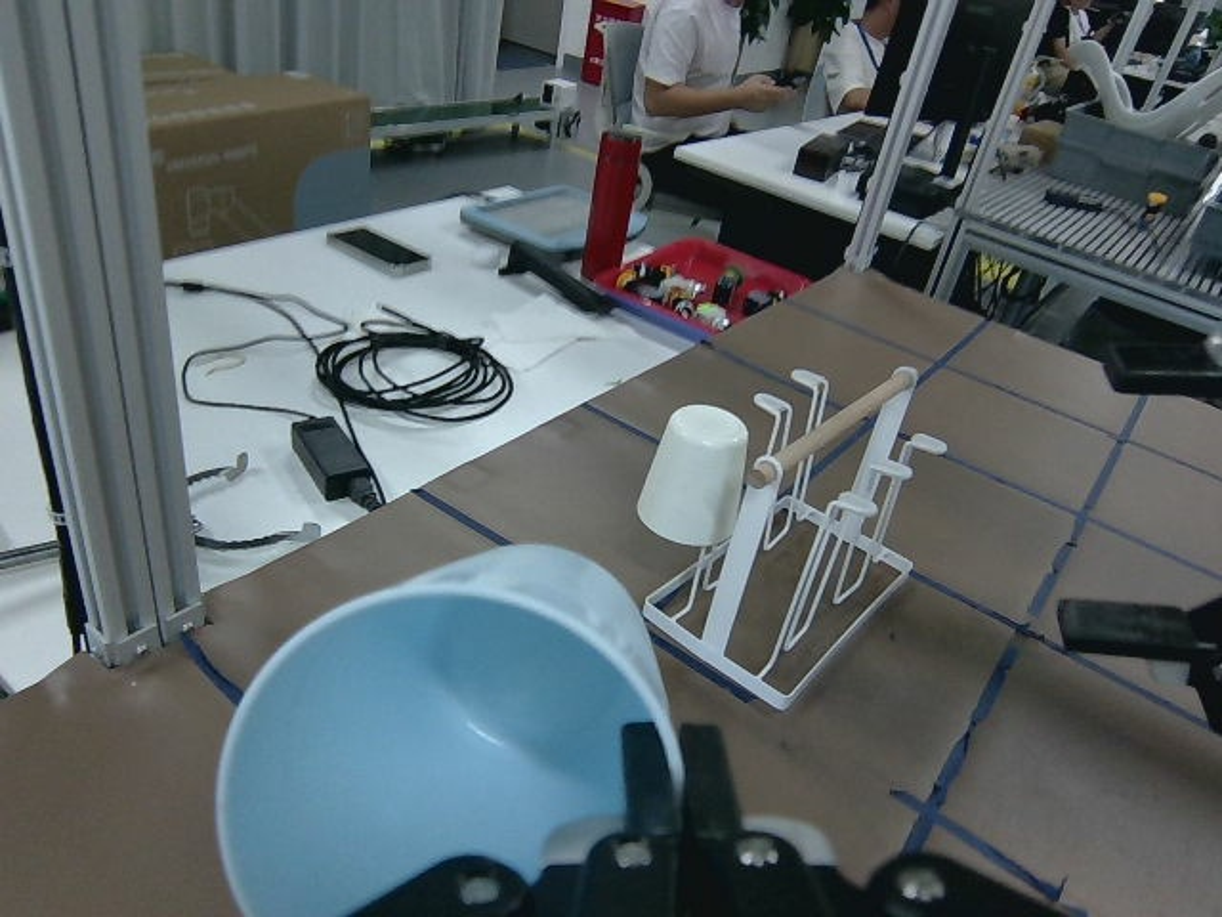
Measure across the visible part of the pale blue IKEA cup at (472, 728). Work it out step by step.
Real size ~ 7.9 cm
Endpoints: (218, 813), (655, 667)
Size in pixels = sqrt((655 - 218)**2 + (813 - 667)**2) = 461 px
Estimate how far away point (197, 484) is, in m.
0.844
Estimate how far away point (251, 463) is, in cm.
88.5
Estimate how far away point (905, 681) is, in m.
0.673
